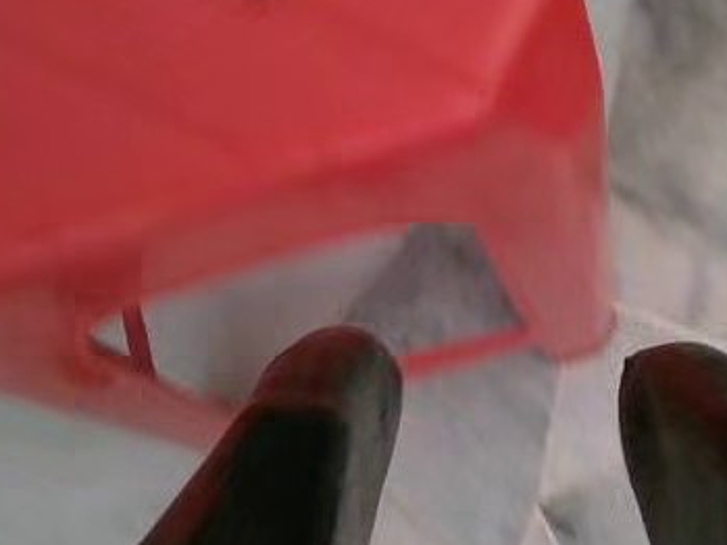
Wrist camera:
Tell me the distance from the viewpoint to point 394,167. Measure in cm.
About 24.5 cm.
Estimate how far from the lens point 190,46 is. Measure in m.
About 0.259 m.
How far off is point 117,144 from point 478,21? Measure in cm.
About 11.1 cm.
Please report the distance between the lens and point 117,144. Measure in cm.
About 25.9 cm.
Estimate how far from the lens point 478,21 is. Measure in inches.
About 9.6 in.
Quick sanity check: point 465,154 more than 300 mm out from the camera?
No.
